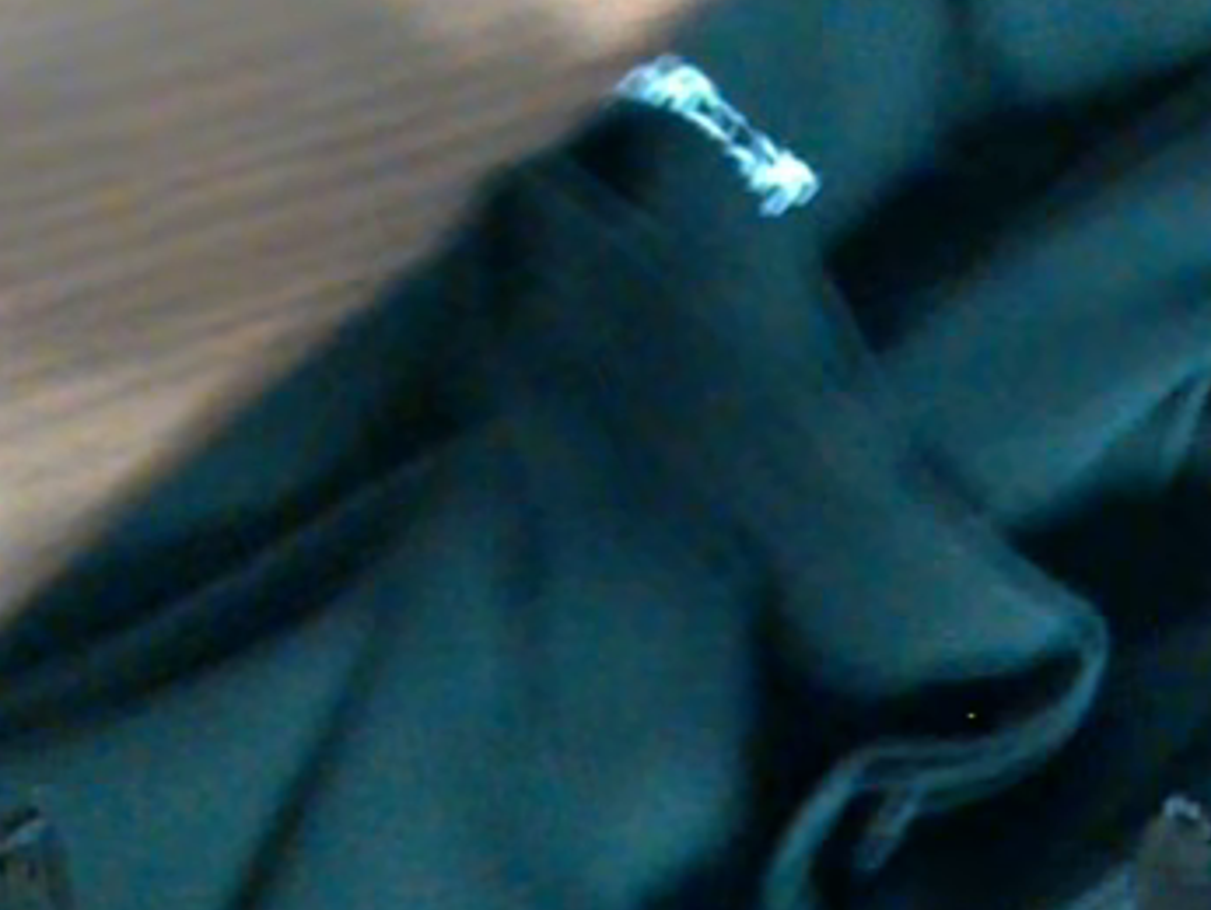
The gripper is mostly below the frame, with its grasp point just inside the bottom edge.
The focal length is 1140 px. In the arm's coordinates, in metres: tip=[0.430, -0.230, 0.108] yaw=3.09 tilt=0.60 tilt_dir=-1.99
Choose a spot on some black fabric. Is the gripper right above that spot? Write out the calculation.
Black fabric: at (603, 719)
Going straight down, the gripper lands at: (460, 719)
Error right in the image ≈ 0.024 m
Error up in the image ≈ 0.000 m
Image right, in the arm's axes = (cos(yaw), sin(yaw)) = (cos(3.09), sin(3.09)) = (-0.999, 0.052)
Image up, in the arm's axes = (-sin(yaw), cos(yaw)) = (-0.052, -0.999)
Move = error right × image right + error up × image up = 0.024 × (-0.999, 0.052) + 0.000 × (-0.052, -0.999) = (-0.024, 0.001) m
Target = tip + move = (0.430, -0.230) + (-0.024, 0.001) = (0.406, -0.229) m
Distance to move = √((-0.024)² + 0.001²) = 0.024 m
Lined up (within 0.02 m)? 0.024 ≥ 0.02, so no
